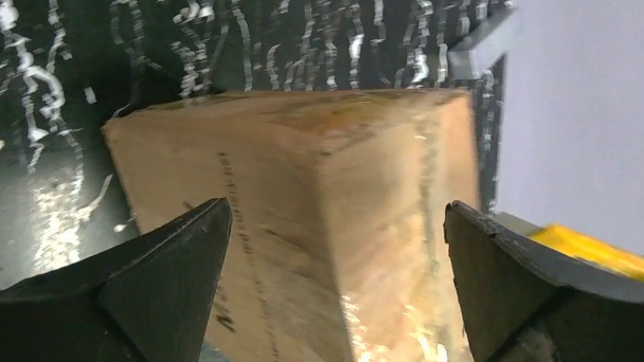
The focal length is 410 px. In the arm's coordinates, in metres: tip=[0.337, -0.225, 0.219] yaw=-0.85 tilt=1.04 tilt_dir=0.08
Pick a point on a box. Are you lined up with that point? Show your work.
Box: pixel (335, 310)
Where the gripper would land if lowered vertically: (335, 208)
Offset right in the picture ~ 0.000 m
Offset up in the picture ~ -0.039 m
Picture right, in the arm's axes = (cos(yaw), sin(yaw)) = (cos(-0.85), sin(-0.85)) = (0.660, -0.751)
Picture up, in the arm's axes = (-sin(yaw), cos(yaw)) = (0.751, 0.660)
Move = offset right * picture right + offset up * picture up = 0.000 * (0.660, -0.751) + (-0.039) * (0.751, 0.660) = (-0.029, -0.026) m
New position = tip + move = (0.337, -0.225) + (-0.029, -0.026) = (0.308, -0.251) m
Length of the move = sqrt((-0.029)**2 + (-0.026)**2) = 0.039 m
Lined up (within 0.02 m)? 0.039 >= 0.02, so no
